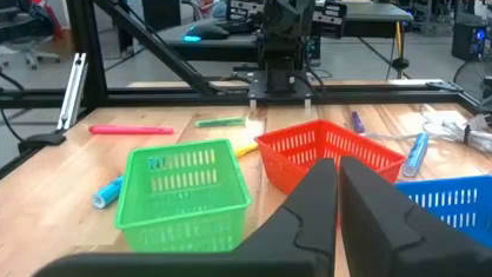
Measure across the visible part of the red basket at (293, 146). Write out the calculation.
Physical span ≈ 14.5 cm
Opposite edges: (264, 161), (385, 147)
Span in pixels = sqrt((385 - 264)^2 + (161 - 147)^2) = 122 px
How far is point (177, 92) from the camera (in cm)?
78.9
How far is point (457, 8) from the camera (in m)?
5.348
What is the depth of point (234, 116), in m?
0.701
